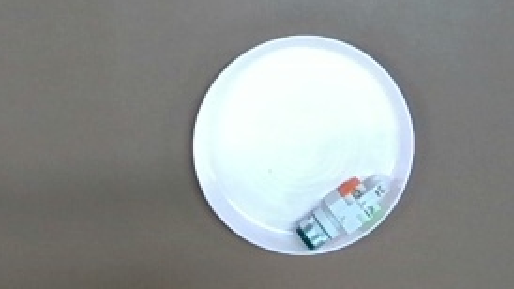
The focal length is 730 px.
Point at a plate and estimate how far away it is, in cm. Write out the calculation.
Location: (274, 122)
Edge pixels: (192, 145), (413, 145)
Apparent span = 413 − 192 = 221 px
Physical span ≈ 18.6 cm
Distance = focal length × physical span ÷ apparent span = 730 × 18.6 ÷ 221 = 61.4 cm
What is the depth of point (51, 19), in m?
0.618
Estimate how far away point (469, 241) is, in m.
0.632
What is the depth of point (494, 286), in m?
0.637
